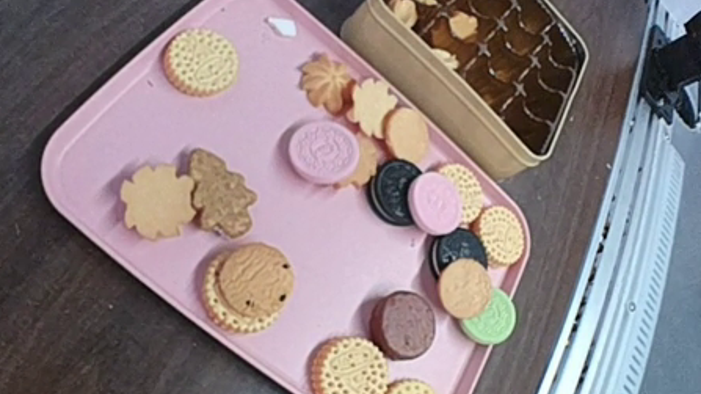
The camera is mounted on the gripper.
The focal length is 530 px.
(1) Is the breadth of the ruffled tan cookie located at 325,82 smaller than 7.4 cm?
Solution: yes
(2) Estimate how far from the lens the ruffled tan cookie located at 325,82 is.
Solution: approximately 36 cm
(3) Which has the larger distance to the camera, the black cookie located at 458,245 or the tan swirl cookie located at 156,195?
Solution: the black cookie
